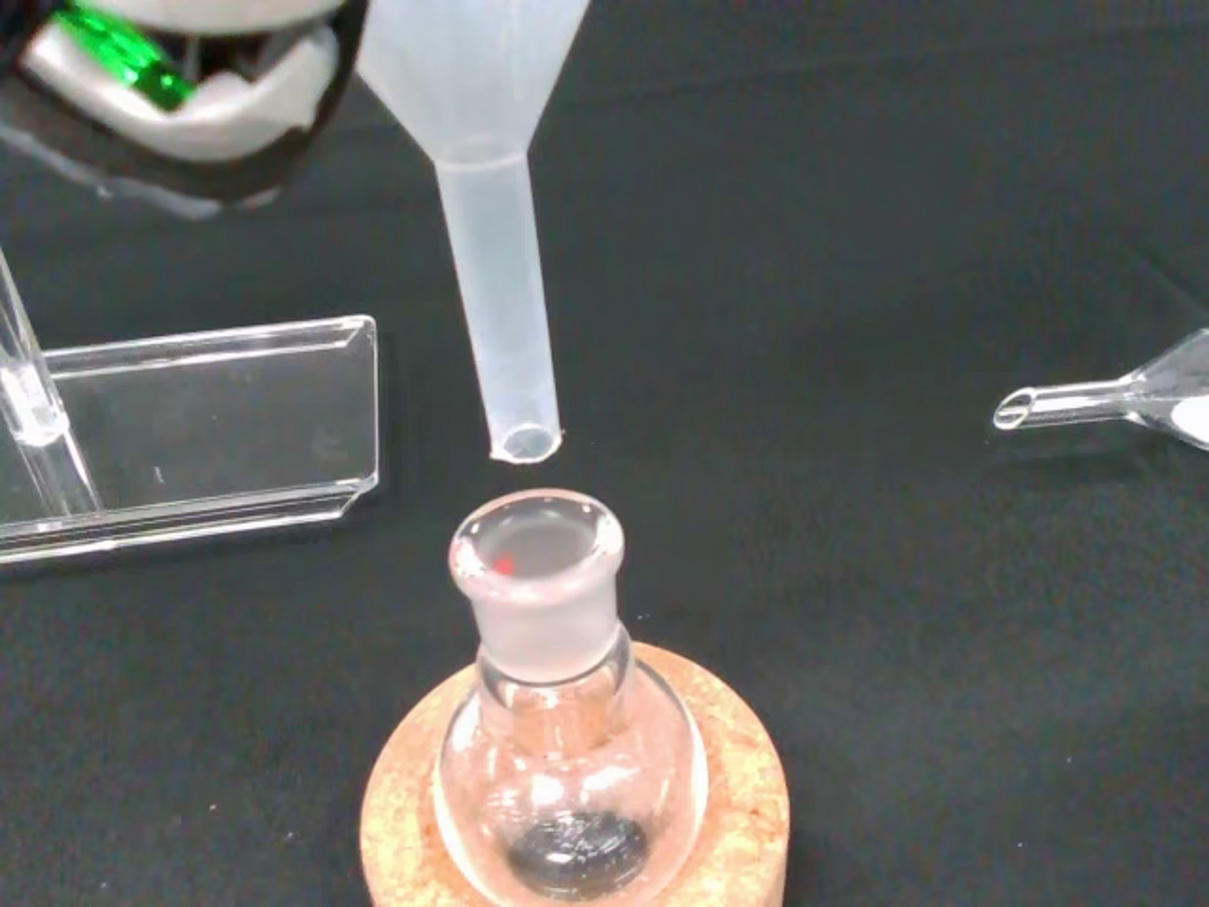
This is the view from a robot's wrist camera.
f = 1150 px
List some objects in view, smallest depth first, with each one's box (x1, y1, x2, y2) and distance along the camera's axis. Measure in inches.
- clear glass flask: [434, 489, 708, 907]; 7.7 in
- clear glass funnel: [994, 331, 1209, 450]; 13.1 in

